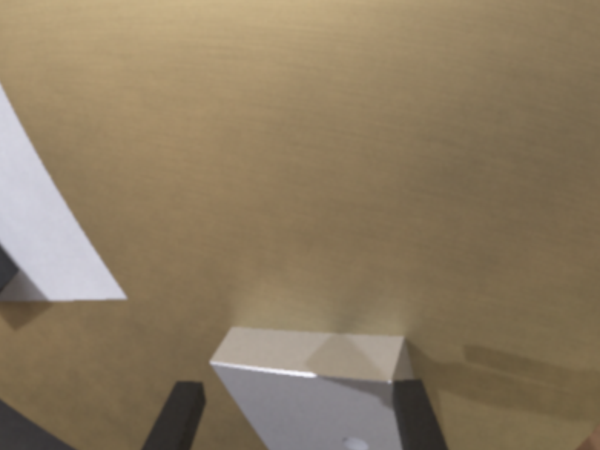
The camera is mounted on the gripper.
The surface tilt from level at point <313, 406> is 0 deg.
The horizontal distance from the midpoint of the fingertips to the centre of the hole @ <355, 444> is 0.08 m.
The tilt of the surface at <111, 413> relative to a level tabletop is 0 deg.
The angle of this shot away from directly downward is 42 deg.
